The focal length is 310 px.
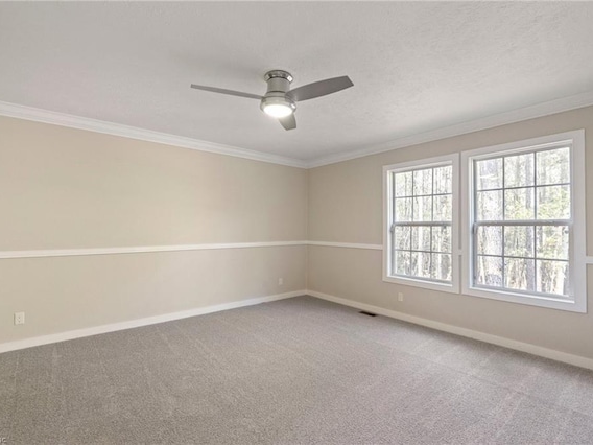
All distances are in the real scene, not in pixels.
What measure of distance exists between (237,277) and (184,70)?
131 inches

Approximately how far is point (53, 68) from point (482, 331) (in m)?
4.94

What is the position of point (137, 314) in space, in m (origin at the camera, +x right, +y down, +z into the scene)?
(-2.10, 1.22, 4.12)

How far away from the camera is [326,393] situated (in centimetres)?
245

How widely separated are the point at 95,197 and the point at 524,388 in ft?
15.9

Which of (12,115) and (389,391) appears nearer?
(389,391)

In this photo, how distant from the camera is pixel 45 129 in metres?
3.55

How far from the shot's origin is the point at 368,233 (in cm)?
490

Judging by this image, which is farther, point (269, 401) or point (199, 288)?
point (199, 288)

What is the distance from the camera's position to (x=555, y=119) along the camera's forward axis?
3.03m

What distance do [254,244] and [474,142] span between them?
11.7 ft

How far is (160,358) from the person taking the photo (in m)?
3.11

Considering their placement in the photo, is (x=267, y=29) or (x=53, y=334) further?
(x=53, y=334)

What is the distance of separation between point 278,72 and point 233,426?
2.59 metres

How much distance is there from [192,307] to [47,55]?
3.38 m

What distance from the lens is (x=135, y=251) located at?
4125mm

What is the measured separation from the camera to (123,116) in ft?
11.9

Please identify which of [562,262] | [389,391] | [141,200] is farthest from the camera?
[141,200]

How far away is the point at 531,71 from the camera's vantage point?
2.42 meters

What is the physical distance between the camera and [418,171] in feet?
14.4

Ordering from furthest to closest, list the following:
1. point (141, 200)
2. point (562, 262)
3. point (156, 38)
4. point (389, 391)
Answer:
point (141, 200), point (562, 262), point (389, 391), point (156, 38)

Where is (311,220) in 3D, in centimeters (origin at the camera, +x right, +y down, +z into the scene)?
(30, -3, 594)

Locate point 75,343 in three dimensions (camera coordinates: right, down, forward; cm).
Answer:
(-247, 136, 352)
